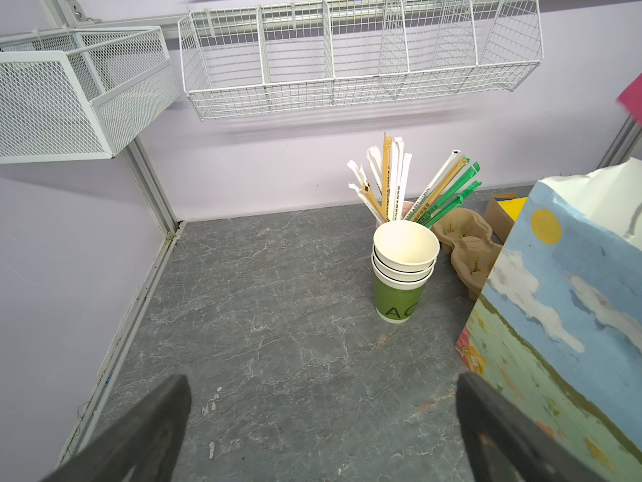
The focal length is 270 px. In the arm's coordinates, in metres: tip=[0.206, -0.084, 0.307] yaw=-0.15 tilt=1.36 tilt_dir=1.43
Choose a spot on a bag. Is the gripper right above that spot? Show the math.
Bag: at (594, 313)
Going straight down, the gripper lands: below the image
Offset right in the image: about 0.216 m
Offset up in the image: about 0.086 m
Image right, in the arm's axes = (cos(yaw), sin(yaw)) = (cos(-0.15), sin(-0.15)) = (0.989, -0.149)
Image up, in the arm's axes = (-sin(yaw), cos(yaw)) = (0.149, 0.989)
Move = offset right * image right + offset up * image up = 0.216 * (0.989, -0.149) + 0.086 * (0.149, 0.989) = (0.226, 0.053) m
Goal = tip + move = (0.206, -0.084) + (0.226, 0.053) = (0.432, -0.031) m
Length of the move = sqrt(0.226^2 + 0.053^2) = 0.232 m
Lined up (within 0.02 m)? 0.232 >= 0.02, so no
